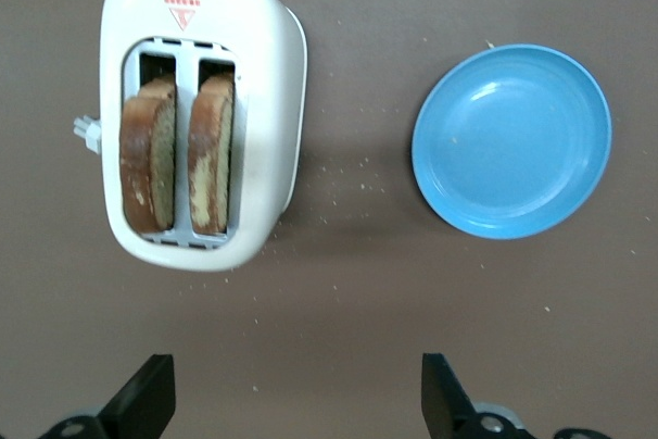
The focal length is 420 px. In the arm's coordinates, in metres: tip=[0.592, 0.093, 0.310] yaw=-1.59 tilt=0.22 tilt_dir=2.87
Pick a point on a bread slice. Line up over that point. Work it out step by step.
Bread slice: at (212, 109)
Where the gripper would land: (332, 173)
Gap right in the picture ≈ -0.064 m
Gap up in the picture ≈ 0.088 m
Picture right, in the arm's axes = (cos(yaw), sin(yaw)) = (cos(-1.59), sin(-1.59)) = (-0.019, -1.000)
Picture up, in the arm's axes = (-sin(yaw), cos(yaw)) = (1.000, -0.019)
Move = gap right × picture right + gap up × picture up = -0.064 × (-0.019, -1.000) + 0.088 × (1.000, -0.019) = (0.089, 0.062) m
Target = tip + move = (0.592, 0.093) + (0.089, 0.062) = (0.681, 0.155) m
Length of the move = √(0.089² + 0.062²) = 0.108 m
Lined up before the move (within 0.02 m)? 0.108 ≥ 0.02, so no
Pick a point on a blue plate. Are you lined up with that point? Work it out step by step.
Blue plate: at (511, 141)
Where the gripper would land: (332, 173)
Gap right in the picture ≈ 0.190 m
Gap up in the picture ≈ 0.035 m
Picture right, in the arm's axes = (cos(yaw), sin(yaw)) = (cos(-1.59), sin(-1.59)) = (-0.019, -1.000)
Picture up, in the arm's axes = (-sin(yaw), cos(yaw)) = (1.000, -0.019)
Move = gap right × picture right + gap up × picture up = 0.190 × (-0.019, -1.000) + 0.035 × (1.000, -0.019) = (0.031, -0.191) m
Target = tip + move = (0.592, 0.093) + (0.031, -0.191) = (0.623, -0.098) m
Length of the move = √(0.031² + (-0.191)²) = 0.193 m
Lined up (within 0.02 m)? 0.193 ≥ 0.02, so no
